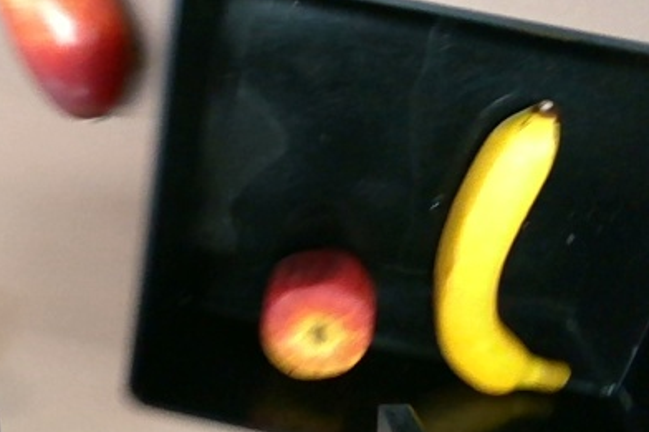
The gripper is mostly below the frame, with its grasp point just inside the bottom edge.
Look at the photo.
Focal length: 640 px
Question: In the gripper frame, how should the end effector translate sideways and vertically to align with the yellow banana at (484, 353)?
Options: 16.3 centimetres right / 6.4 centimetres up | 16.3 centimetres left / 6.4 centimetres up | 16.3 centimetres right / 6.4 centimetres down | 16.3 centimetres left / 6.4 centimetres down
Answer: 16.3 centimetres right / 6.4 centimetres down

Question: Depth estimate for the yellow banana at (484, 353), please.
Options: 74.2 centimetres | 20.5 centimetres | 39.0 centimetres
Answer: 39.0 centimetres

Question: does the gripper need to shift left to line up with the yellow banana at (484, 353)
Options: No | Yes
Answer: No

